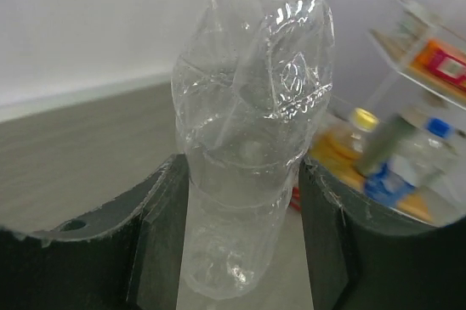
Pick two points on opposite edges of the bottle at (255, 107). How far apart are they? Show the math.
Physical size ≈ 6.3 cm
Edge pixels: (175, 107), (326, 107)
Size in the image = 326 - 175 = 151 px
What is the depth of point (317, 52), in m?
0.130
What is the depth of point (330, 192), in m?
0.097
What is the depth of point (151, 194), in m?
0.096
